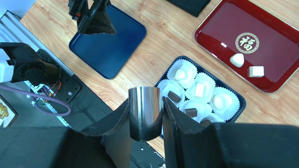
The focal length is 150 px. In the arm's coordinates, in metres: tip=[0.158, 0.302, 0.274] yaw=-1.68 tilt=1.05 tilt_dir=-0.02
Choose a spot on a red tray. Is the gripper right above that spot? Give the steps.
Red tray: pixel (228, 31)
Spot straight below the gripper: (146, 100)
Offset right in the image: about 0.174 m
Offset up in the image: about 0.187 m
Image right, in the arm's axes = (cos(yaw), sin(yaw)) = (cos(-1.68), sin(-1.68)) = (-0.109, -0.994)
Image up, in the arm's axes = (-sin(yaw), cos(yaw)) = (0.994, -0.109)
Move = offset right * image right + offset up * image up = 0.174 * (-0.109, -0.994) + 0.187 * (0.994, -0.109) = (0.167, -0.193) m
Goal = tip + move = (0.158, 0.302) + (0.167, -0.193) = (0.325, 0.109) m
Distance to move = sqrt(0.167^2 + (-0.193)^2) = 0.255 m
Lined up (within 0.02 m)? 0.255 >= 0.02, so no
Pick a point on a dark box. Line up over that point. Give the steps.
Dark box: pixel (243, 104)
Spot straight below the gripper: (146, 100)
Offset right in the image: about 0.176 m
Offset up in the image: about -0.002 m
Image right, in the arm's axes = (cos(yaw), sin(yaw)) = (cos(-1.68), sin(-1.68)) = (-0.109, -0.994)
Image up, in the arm's axes = (-sin(yaw), cos(yaw)) = (0.994, -0.109)
Move = offset right * image right + offset up * image up = 0.176 * (-0.109, -0.994) + (-0.002) * (0.994, -0.109) = (-0.021, -0.175) m
Goal = tip + move = (0.158, 0.302) + (-0.021, -0.175) = (0.137, 0.127) m
Distance to move = sqrt((-0.021)^2 + (-0.175)^2) = 0.176 m
Already lined up (within 0.02 m)? 0.176 >= 0.02, so no
